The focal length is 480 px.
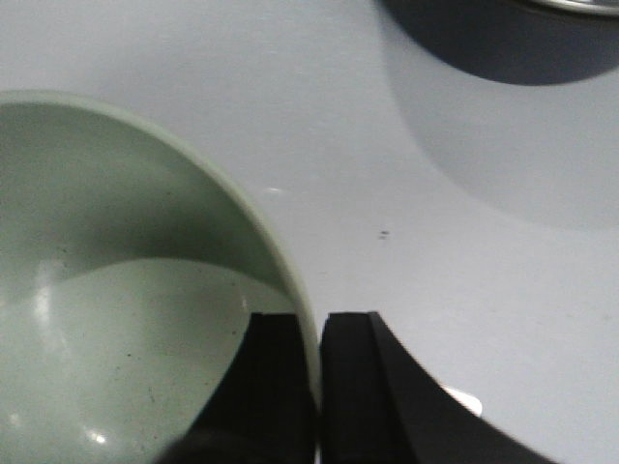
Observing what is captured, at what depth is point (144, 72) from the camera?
0.795 ft

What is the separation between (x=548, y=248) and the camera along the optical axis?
0.731ft

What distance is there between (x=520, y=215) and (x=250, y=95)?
14.2 cm

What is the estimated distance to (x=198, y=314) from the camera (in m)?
0.162

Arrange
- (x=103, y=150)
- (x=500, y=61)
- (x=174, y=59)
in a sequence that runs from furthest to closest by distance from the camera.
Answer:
(x=174, y=59) → (x=500, y=61) → (x=103, y=150)

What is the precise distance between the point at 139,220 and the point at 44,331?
4.7 centimetres

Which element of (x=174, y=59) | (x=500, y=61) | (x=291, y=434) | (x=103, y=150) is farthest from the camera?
(x=174, y=59)

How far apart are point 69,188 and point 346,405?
10.8cm

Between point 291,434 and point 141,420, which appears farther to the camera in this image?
point 141,420

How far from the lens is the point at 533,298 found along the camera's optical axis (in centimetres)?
22.3

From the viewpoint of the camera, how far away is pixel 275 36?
23.5 centimetres

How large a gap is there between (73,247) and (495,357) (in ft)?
0.614

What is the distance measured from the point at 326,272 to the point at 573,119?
13.5 centimetres

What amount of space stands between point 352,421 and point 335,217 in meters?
0.155

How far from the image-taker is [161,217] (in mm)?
155

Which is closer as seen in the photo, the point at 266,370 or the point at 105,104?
the point at 266,370

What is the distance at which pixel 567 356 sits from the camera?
8.74 inches

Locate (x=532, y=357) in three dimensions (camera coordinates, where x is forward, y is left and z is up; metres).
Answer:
(0.224, -0.105, -0.063)

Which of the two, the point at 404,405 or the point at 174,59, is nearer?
the point at 404,405

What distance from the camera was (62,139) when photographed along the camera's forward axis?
137 millimetres

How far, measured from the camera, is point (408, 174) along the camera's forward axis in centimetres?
22.9

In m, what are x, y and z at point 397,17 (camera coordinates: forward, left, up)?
(0.229, -0.043, 0.097)

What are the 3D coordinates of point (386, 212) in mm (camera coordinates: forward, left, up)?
(230, -39, 4)
